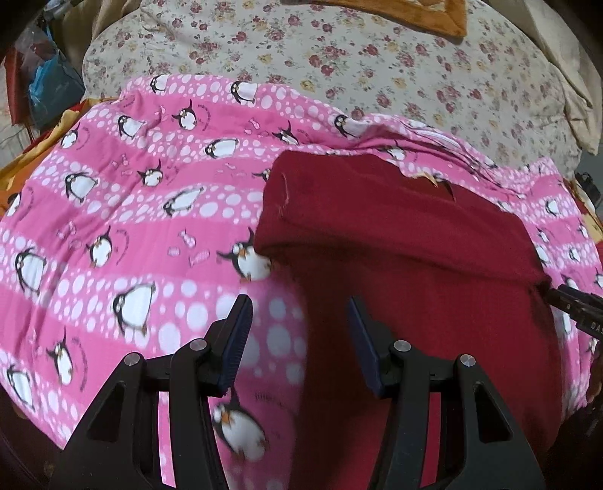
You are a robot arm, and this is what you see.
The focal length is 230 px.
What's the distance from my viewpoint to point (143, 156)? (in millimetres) 287
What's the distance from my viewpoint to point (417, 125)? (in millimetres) 319
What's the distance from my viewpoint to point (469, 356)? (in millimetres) 63
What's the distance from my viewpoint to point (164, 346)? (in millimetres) 140
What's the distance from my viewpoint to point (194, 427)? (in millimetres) 42
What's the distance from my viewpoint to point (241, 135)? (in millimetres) 354
